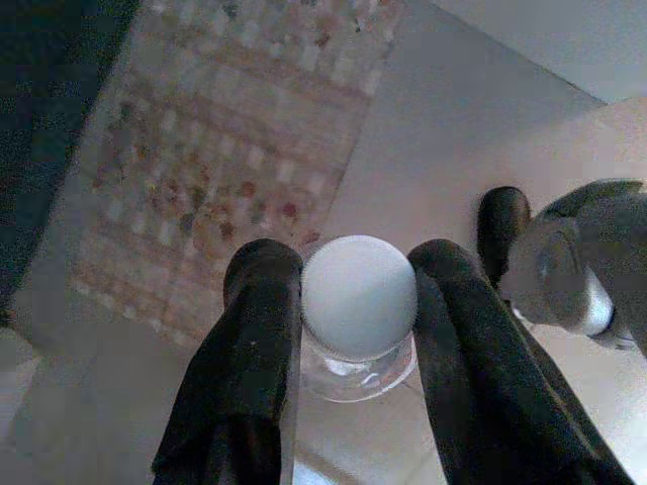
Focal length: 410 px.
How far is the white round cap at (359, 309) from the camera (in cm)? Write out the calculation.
Actual span ≈ 2.7 cm
Edge pixels: (353, 235), (364, 359)
Span in pixels = √((364 - 353)² + (359 - 235)²) = 124 px
Depth = focal length · actual span / span in pixels = 410 · 2.7 / 124 = 8.9 cm
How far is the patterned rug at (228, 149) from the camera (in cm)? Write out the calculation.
Actual span ≈ 40.6 cm
Edge pixels: (112, 106), (335, 190)
Span in pixels = √((335 - 112)² + (190 - 106)²) = 238 px
Depth = focal length · actual span / span in pixels = 410 · 40.6 / 238 = 69.9 cm
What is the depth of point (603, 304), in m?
0.229
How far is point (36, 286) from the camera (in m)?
0.779
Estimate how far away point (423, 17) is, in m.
0.581
